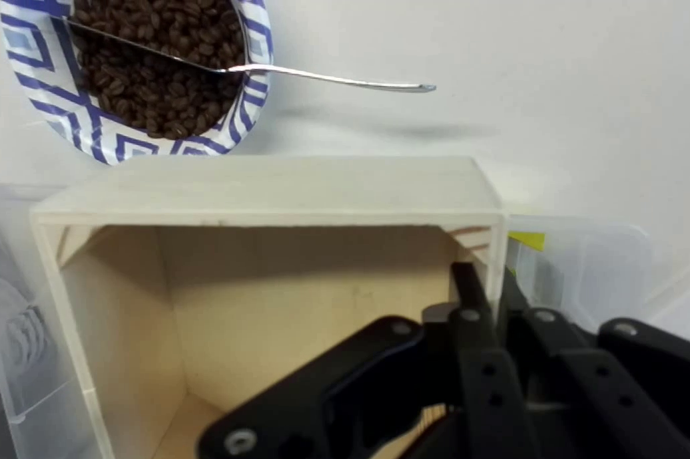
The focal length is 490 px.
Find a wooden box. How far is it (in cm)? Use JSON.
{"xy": [226, 260], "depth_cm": 20.4}
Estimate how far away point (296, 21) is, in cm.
30.1
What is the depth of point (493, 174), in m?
0.333
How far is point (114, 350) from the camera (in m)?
0.167
